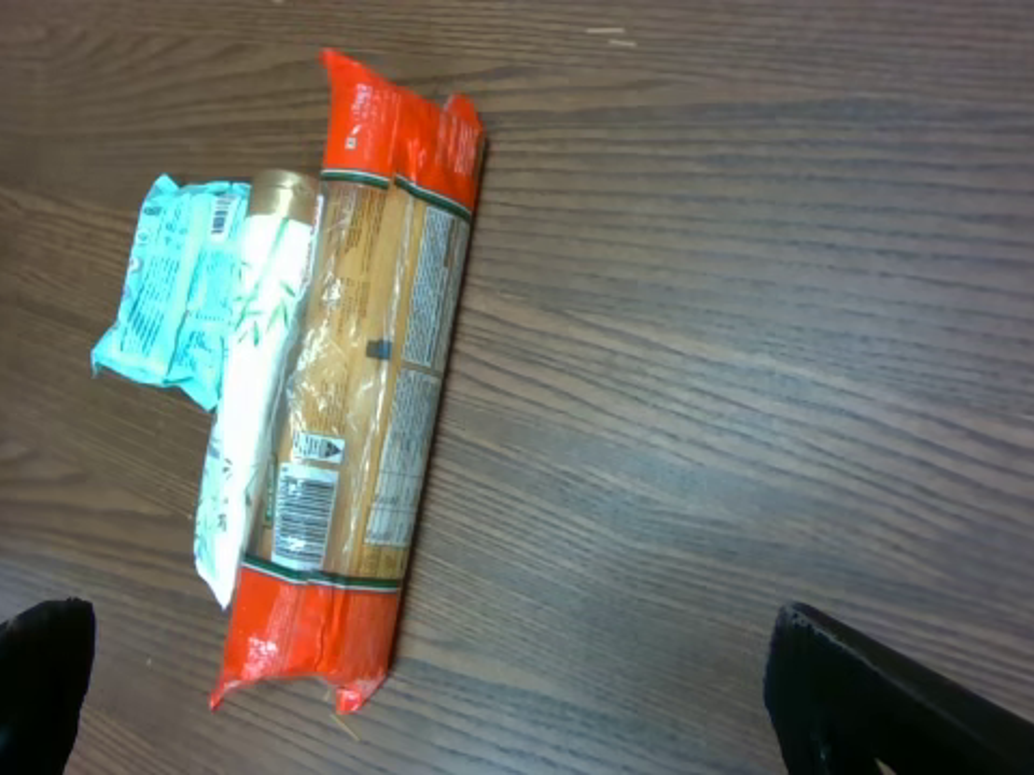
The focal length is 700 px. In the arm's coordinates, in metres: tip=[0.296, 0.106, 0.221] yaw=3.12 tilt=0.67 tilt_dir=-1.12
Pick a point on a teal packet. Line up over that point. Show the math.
Teal packet: pixel (160, 347)
Spot straight below the gripper: (606, 542)
Gap right in the image ≈ -0.230 m
Gap up in the image ≈ 0.100 m
Image right, in the arm's axes = (cos(yaw), sin(yaw)) = (cos(3.12), sin(3.12)) = (-1.000, 0.022)
Image up, in the arm's axes = (-sin(yaw), cos(yaw)) = (-0.022, -1.000)
Move = gap right * image right + gap up * image up = -0.230 * (-1.000, 0.022) + 0.100 * (-0.022, -1.000) = (0.228, -0.105) m
Goal = tip + move = (0.296, 0.106) + (0.228, -0.105) = (0.524, 0.001) m
Length of the move = sqrt(0.228^2 + (-0.105)^2) = 0.251 m
Lined up before the move (within 0.02 m)? 0.251 >= 0.02, so no
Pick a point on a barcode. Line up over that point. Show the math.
Barcode: pixel (304, 506)
Spot straight below the gripper: (606, 542)
Gap right in the image ≈ -0.122 m
Gap up in the image ≈ 0.015 m
Image right, in the arm's axes = (cos(yaw), sin(yaw)) = (cos(3.12), sin(3.12)) = (-1.000, 0.022)
Image up, in the arm's axes = (-sin(yaw), cos(yaw)) = (-0.022, -1.000)
Move = gap right * image right + gap up * image up = -0.122 * (-1.000, 0.022) + 0.015 * (-0.022, -1.000) = (0.122, -0.018) m
Goal = tip + move = (0.296, 0.106) + (0.122, -0.018) = (0.418, 0.088) m
Length of the move = sqrt(0.122^2 + (-0.018)^2) = 0.123 m
Lined up before the move (within 0.02 m)? 0.123 >= 0.02, so no
